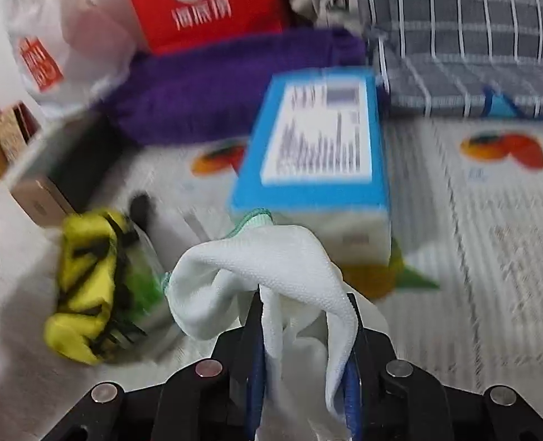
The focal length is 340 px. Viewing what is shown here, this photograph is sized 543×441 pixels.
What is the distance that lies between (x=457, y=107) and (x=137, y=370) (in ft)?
1.088

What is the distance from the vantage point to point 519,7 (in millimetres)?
283

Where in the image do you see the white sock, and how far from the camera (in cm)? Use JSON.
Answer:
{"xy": [292, 316], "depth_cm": 9.4}

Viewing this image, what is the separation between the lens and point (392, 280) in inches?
7.70

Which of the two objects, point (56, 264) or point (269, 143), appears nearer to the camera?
point (269, 143)

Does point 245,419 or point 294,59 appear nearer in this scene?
point 245,419

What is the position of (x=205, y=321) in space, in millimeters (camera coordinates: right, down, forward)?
(-24, 36, 118)

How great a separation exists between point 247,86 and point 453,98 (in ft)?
0.800

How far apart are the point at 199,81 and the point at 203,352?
38.4cm

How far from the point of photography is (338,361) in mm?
84

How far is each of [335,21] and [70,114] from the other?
1.577ft

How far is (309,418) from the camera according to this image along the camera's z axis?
0.332 ft

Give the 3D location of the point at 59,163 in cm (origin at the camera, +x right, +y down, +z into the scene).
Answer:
(-21.0, -5.4, 28.8)

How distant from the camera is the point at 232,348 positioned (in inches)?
3.42

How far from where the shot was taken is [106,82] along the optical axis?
0.491m

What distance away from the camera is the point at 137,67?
19.38 inches

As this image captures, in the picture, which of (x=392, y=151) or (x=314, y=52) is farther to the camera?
(x=314, y=52)

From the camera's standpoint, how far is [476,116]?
0.269 metres
